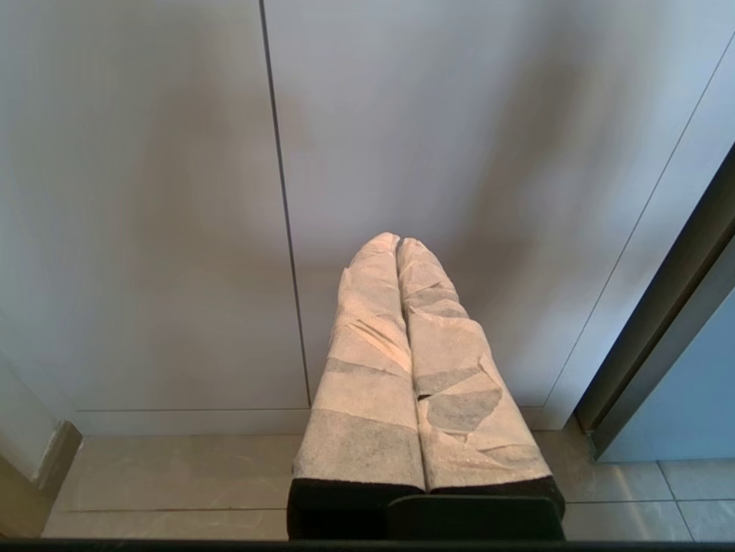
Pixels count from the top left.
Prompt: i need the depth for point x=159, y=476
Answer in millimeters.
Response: ~953 mm

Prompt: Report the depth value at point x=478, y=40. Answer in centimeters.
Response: ~49.3 cm

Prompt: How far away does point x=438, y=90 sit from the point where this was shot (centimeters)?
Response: ~52.5 cm

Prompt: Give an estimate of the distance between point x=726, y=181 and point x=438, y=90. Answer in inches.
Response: ~16.4 in

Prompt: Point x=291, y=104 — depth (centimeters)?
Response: ~52.1 cm

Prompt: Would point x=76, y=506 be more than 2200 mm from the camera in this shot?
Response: no

